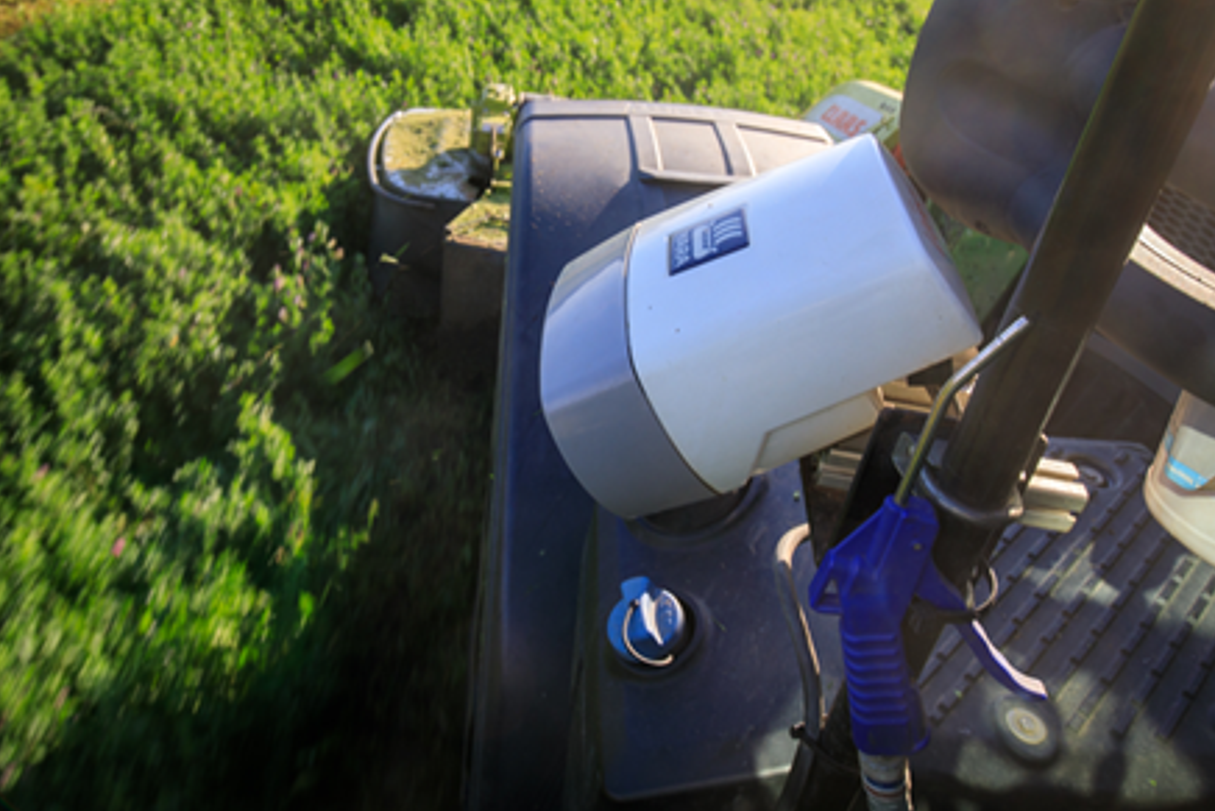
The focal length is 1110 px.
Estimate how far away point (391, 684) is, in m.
1.563
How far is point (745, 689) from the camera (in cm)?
83.0
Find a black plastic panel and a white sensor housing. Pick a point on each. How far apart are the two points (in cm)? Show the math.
Black plastic panel: at (536, 480), depth ≈ 112.7 cm
White sensor housing: at (748, 327), depth ≈ 81.3 cm
Offset in the image plane ≈ 22.5 cm
Depth offset = 112.7 - 81.3 = 31.4 cm
Total distance = √(offset in the image plane² + depth offset²) = √(22.5² + 31.4²) = 38.6 cm
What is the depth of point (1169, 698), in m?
0.881
